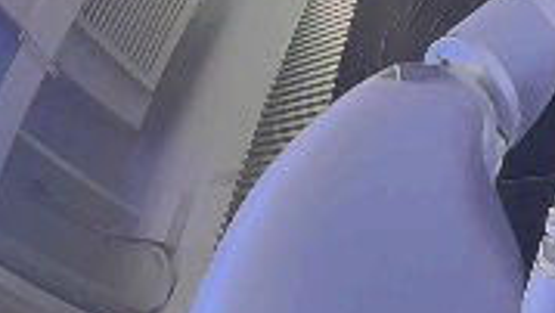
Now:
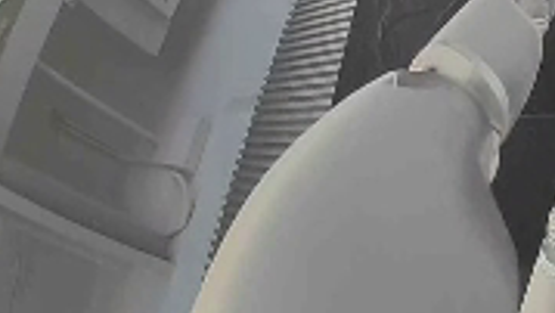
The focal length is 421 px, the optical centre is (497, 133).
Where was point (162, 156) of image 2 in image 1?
[144, 231]
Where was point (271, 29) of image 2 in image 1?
[252, 104]
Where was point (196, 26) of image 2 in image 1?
[179, 100]
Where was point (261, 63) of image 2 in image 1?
[243, 138]
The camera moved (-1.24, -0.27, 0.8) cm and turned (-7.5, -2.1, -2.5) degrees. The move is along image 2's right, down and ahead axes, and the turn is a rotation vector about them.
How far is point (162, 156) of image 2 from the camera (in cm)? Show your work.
Match in image 1: (144, 231)
Lens distortion: too large to triangulate
Depth ≈ 128.0 cm
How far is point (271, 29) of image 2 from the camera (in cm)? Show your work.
Match in image 1: (252, 104)
Lens distortion: too large to triangulate
Depth ≈ 150.6 cm
